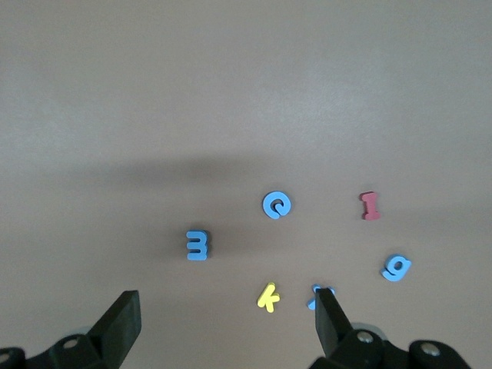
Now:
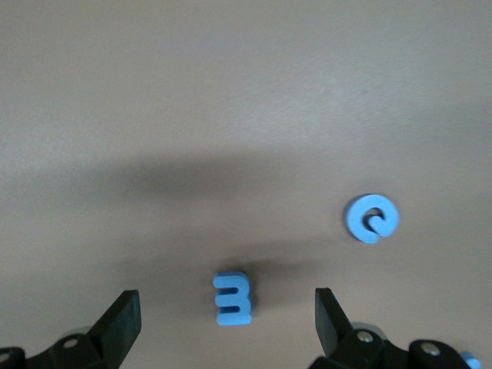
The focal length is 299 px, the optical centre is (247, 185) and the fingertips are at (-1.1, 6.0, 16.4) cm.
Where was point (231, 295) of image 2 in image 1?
[196, 242]
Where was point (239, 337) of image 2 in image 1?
[200, 268]
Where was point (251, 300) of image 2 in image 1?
[208, 246]
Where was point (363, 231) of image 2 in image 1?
[271, 211]
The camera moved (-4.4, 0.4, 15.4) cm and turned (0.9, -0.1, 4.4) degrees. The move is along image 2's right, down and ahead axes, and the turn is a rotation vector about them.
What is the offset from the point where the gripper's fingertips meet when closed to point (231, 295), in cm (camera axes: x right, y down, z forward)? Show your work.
In image 1: (196, 242)
Lens distortion: small
Corrected for the turn = (196, 242) rotated by (-0.9, 0.1, -4.4) degrees = (201, 251)
Parallax in y = 251 - 295 = -44 px
Pixels from centre = 251 - 185 = 66 px
Depth = (focal length * move down - pixels from centre * move ahead) / parallax = (299 * 0.4 - 66 * 15.4) / (-44) = (119.6 - 1016.4) / (-44) = -896.8 / (-44) = 20.4 cm
Right of the camera = (x - centre x) * depth / focal length = (231 - 247) * 20.4 / 299 = -1.1 cm
Down from the camera = (y - centre y) * depth / focal length = (295 - 185) * 20.4 / 299 = 7.5 cm
From the fingertips = (right, down, depth) - fingertips = (-1.1, 7.5, 20.4) - (-1.1, 6.0, 16.4) = (0.0, 1.5, 4.0) cm
Would the fingertips close on that exact spot? no
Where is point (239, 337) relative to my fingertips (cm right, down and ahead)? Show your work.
In image 1: (200, 268)
Lens distortion: small
Corrected for the turn = (200, 268) rotated by (-0.9, 0.1, -4.4) degrees = (207, 276)
Parallax in y = 276 - 337 = -61 px
Pixels from centre = 276 - 185 = 91 px
Depth = (focal length * move down - pixels from centre * move ahead) / parallax = (299 * 0.4 - 91 * 15.4) / (-61) = (119.6 - 1401.4) / (-61) = -1281.8 / (-61) = 21.0 cm
Right of the camera = (x - centre x) * depth / focal length = (239 - 247) * 21.0 / 299 = -0.6 cm
Down from the camera = (y - centre y) * depth / focal length = (337 - 185) * 21.0 / 299 = 10.7 cm
From the fingertips = (right, down, depth) - fingertips = (-0.6, 10.7, 21.0) - (-1.1, 6.0, 16.4) = (0.5, 4.7, 4.6) cm
Would the fingertips close on that exact spot? no
